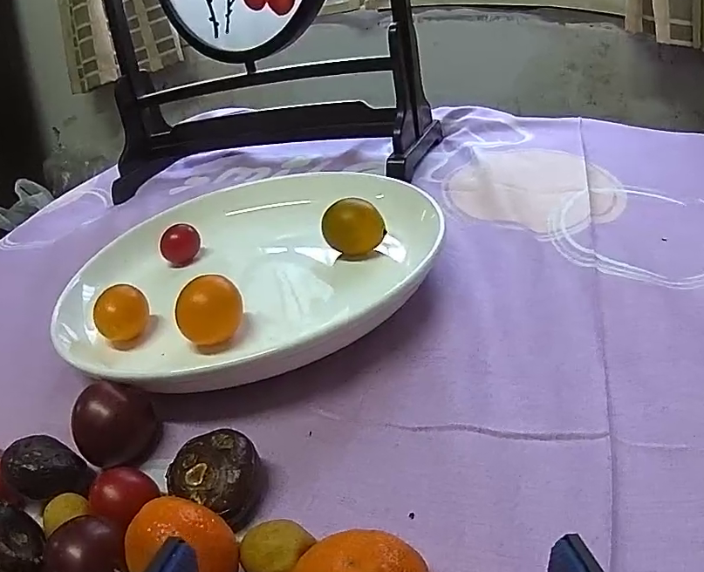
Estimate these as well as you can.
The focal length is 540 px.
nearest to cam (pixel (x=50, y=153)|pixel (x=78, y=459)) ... pixel (x=78, y=459)
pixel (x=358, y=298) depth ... 31.0 centimetres
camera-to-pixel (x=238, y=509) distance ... 18.9 centimetres
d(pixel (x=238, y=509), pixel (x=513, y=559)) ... 10.5 centimetres
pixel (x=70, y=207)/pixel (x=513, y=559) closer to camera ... pixel (x=513, y=559)
